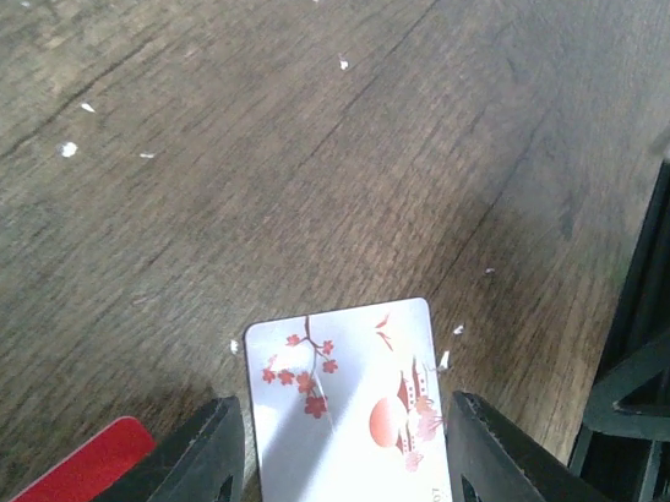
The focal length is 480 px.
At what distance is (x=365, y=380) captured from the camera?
0.119 m

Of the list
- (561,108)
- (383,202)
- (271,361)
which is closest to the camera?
(271,361)

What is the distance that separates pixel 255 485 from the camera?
0.101 m

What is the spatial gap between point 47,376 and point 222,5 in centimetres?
8.6

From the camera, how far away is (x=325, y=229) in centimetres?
11.8

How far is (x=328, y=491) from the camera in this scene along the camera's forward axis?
11.0cm

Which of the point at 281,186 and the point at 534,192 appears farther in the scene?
the point at 534,192

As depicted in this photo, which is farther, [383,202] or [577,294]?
[577,294]

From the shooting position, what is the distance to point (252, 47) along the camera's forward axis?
0.113m

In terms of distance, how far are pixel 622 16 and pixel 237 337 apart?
0.783 feet

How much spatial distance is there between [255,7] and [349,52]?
0.028 m

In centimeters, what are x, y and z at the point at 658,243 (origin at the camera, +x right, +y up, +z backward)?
(15.1, 0.4, -21.9)

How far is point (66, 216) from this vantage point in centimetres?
8.8

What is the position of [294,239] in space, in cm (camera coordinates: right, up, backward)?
(-0.9, 0.3, -11.3)

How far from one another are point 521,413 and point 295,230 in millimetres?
96

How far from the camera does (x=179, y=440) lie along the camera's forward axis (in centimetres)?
7.4

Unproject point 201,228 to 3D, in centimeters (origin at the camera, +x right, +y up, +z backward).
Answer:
(-2.8, 0.5, -10.1)

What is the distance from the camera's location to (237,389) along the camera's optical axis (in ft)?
0.332

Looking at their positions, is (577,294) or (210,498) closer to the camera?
(210,498)

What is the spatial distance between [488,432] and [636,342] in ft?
0.515

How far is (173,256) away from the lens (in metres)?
0.097

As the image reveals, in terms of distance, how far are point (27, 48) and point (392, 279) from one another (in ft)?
0.307

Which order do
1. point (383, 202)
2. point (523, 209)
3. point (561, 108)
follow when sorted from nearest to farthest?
point (383, 202) → point (523, 209) → point (561, 108)
